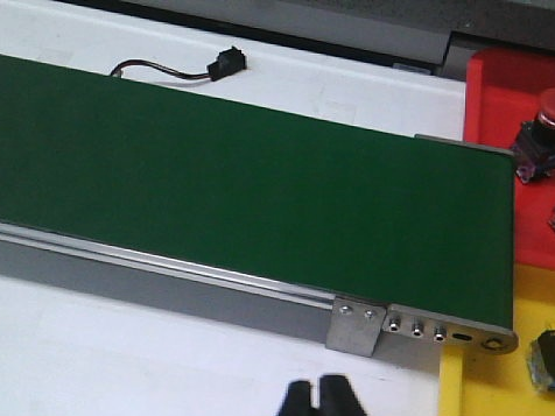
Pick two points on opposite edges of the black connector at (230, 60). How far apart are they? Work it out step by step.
Real size: about 3.9 cm
Opposite edges: (208, 71), (244, 55)
Apparent size = sqrt((244 - 208)^2 + (71 - 55)^2) = 39 px
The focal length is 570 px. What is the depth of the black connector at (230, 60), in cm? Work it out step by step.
Depth = focal length * real size / apparent size = 570 * 3.9 / 39 = 57.0 cm
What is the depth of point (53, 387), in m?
0.377
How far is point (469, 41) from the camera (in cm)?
55.1
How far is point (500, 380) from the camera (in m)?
0.401
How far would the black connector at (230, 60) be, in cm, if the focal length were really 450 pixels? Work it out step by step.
Depth = focal length * real size / apparent size = 450 * 3.9 / 39 = 45.0 cm
